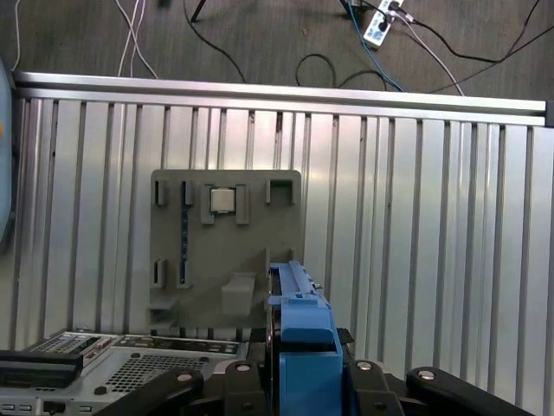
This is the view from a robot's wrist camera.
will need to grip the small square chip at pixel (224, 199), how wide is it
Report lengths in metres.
0.032
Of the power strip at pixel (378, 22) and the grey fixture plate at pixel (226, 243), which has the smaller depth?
grey fixture plate
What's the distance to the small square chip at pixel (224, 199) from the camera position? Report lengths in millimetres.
466
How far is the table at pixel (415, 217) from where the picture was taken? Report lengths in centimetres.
48.5
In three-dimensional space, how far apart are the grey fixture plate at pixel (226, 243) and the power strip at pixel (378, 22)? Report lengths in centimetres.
124.5
